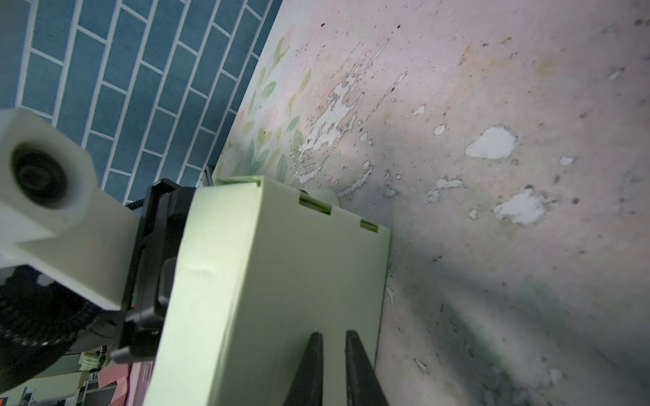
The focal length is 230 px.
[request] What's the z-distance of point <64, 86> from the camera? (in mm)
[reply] 396
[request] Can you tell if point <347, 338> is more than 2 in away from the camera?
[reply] yep
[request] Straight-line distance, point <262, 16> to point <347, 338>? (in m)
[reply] 0.607
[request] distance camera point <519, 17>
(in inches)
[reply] 5.0
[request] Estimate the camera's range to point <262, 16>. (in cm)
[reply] 48.5
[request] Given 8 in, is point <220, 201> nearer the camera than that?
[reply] yep
